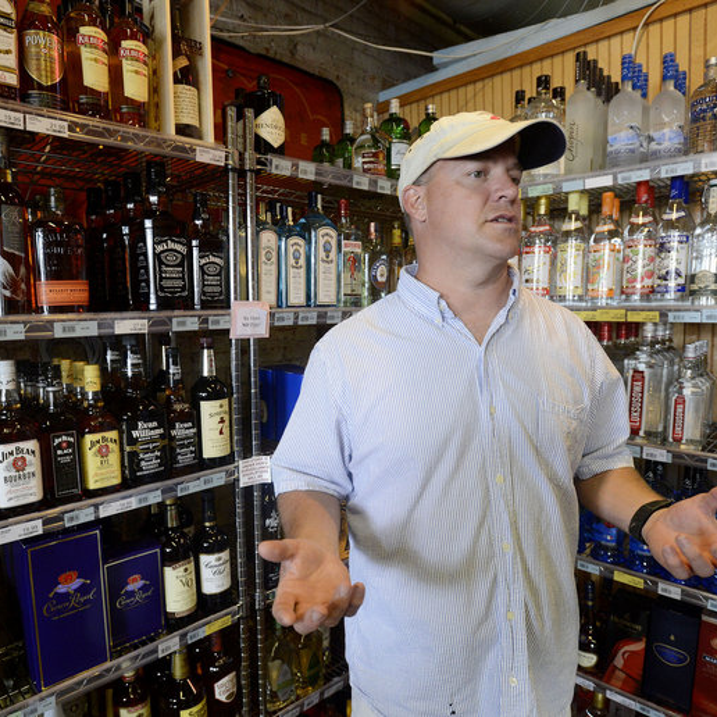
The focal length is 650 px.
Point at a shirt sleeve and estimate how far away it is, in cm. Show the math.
Pixel: (316, 435)
Endpoints: (310, 489), (324, 343)
Apparent size = sqrt((324 - 310)^2 + (489 - 343)^2) = 147 px
Real size: about 24.1 cm
Distance = focal length * real size / apparent size = 650 * 24.1 / 147 = 106.6 cm
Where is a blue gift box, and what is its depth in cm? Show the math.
Pixel: (61, 605)
Endpoints: (59, 534), (63, 680)
Apparent size = sqrt((63 - 59)^2 + (680 - 534)^2) = 146 px
Real size: about 27.5 cm
Distance = focal length * real size / apparent size = 650 * 27.5 / 146 = 122.4 cm
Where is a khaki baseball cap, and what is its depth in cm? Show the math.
Pixel: (480, 141)
Endpoints: (407, 150), (564, 134)
Apparent size = sqrt((564 - 407)^2 + (150 - 134)^2) = 158 px
Real size: about 26.6 cm
Distance = focal length * real size / apparent size = 650 * 26.6 / 158 = 109.4 cm
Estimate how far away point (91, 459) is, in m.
1.237
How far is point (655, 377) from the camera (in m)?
1.637
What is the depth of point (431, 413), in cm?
101.9
